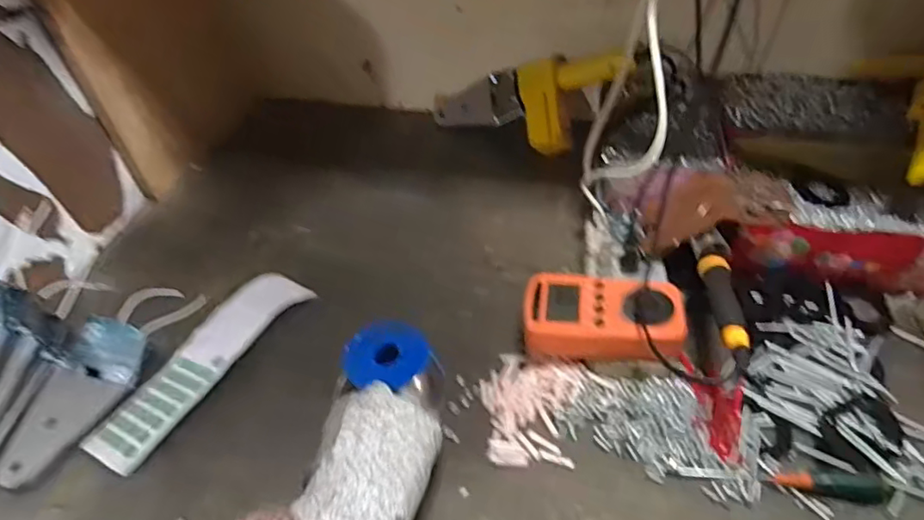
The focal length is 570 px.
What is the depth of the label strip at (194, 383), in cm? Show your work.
Opposite edges: (100, 462), (289, 280)
True span across the view ≈ 23.4 cm
Span in pixels = √((289 − 100)² + (462 − 280)²) = 262 px
Depth = focal length × true span / span in pixels = 570 × 23.4 / 262 = 50.9 cm
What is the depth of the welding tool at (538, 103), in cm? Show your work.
Opposite edges: (438, 98), (609, 82)
True span across the view ≈ 22.4 cm
Span in pixels = √((609 − 438)² + (98 − 82)²) = 172 px
Depth = focal length × true span / span in pixels = 570 × 22.4 / 172 = 74.2 cm
